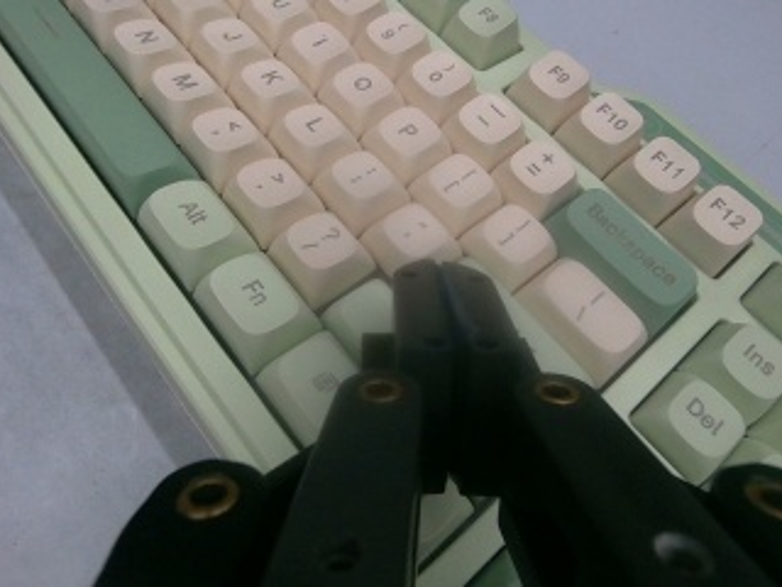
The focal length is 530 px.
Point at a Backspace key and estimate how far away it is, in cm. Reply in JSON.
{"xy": [619, 258], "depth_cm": 12.2}
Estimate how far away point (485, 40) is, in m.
0.151
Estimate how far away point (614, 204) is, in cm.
12.8
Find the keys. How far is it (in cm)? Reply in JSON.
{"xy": [279, 135], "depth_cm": 13.0}
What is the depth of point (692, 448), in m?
0.106
